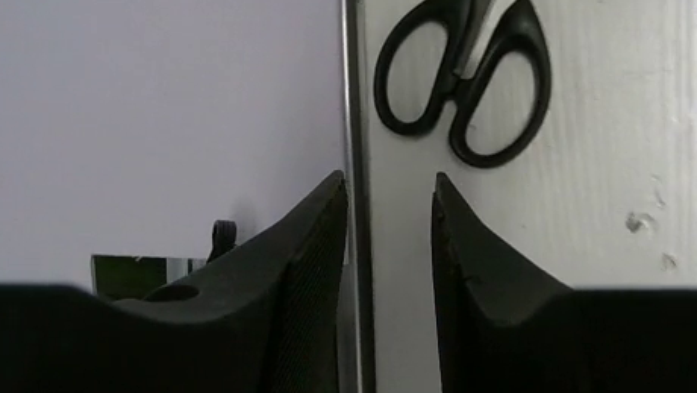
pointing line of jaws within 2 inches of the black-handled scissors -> Yes.
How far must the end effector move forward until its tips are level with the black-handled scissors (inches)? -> Roughly 3.2 inches.
